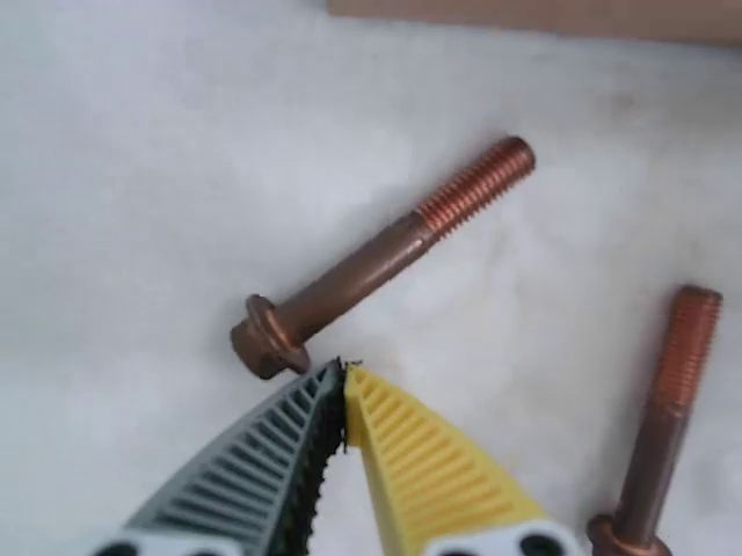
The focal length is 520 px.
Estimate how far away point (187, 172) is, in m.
0.120
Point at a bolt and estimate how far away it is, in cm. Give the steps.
Location: (383, 256)
Endpoints: (244, 362), (497, 141)
Apparent size = √((497 - 244)² + (362 - 141)²) = 336 px
Real size ≈ 7.8 cm
Depth = focal length · real size / apparent size = 520 · 7.8 / 336 = 12.1 cm
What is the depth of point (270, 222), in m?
0.123
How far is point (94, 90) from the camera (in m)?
0.116
